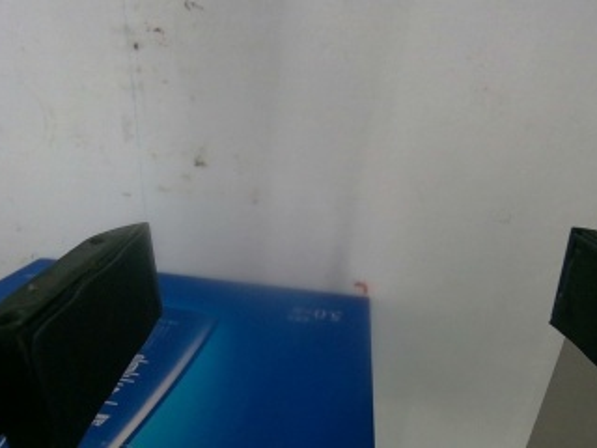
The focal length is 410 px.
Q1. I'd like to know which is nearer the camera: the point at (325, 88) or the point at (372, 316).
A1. the point at (325, 88)

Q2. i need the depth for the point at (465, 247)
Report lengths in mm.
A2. 260 mm

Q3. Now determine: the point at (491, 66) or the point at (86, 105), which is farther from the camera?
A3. the point at (86, 105)

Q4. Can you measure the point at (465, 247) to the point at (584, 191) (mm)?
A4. 77 mm

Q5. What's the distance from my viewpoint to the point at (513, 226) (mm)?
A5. 251 mm

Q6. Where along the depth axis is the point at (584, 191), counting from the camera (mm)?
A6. 237 mm

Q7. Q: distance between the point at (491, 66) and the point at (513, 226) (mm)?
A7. 99 mm

